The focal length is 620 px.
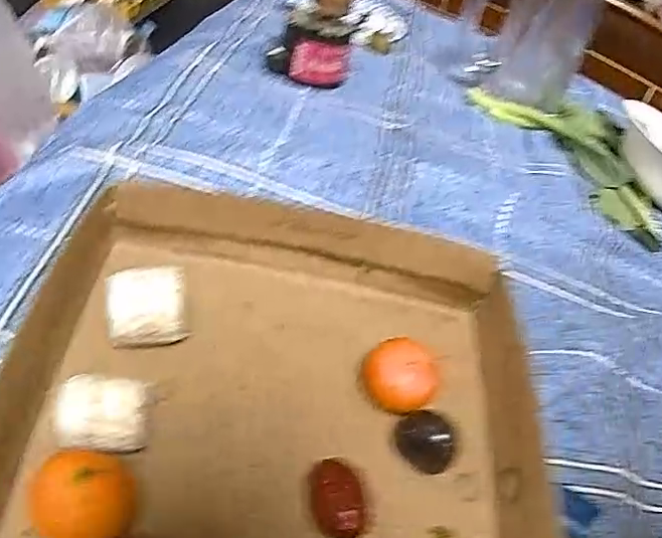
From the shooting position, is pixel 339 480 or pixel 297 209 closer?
pixel 339 480

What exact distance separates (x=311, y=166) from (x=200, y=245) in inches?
3.94

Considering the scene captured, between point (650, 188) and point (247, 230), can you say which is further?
point (650, 188)

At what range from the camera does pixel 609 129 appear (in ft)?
1.850

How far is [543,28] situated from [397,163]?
23.5 centimetres

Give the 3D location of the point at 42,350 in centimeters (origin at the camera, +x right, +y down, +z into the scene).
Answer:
(-11.5, 2.9, 22.7)

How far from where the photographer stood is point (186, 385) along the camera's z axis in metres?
0.250

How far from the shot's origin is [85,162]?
34.6 centimetres

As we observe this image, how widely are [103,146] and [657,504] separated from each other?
14.75 inches

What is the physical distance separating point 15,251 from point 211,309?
0.105 metres

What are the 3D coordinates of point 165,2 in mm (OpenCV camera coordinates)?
(-313, -563, 1158)

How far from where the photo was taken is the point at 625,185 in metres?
0.510

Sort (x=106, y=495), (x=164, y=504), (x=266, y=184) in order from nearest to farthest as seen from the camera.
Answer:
(x=106, y=495), (x=164, y=504), (x=266, y=184)

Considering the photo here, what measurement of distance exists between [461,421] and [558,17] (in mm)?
396

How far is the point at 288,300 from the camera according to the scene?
0.999ft

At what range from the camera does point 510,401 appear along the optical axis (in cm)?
26.9

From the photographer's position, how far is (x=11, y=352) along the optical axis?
7.93 inches

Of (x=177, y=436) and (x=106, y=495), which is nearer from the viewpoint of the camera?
(x=106, y=495)

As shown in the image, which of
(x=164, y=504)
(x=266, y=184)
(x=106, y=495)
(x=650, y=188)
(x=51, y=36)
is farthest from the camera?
(x=51, y=36)

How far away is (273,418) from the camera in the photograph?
0.814 feet

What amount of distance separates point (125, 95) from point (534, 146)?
334 mm

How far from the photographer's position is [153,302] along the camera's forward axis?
24.4cm

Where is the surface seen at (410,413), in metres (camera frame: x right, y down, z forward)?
(0.034, 0.059, 0.250)
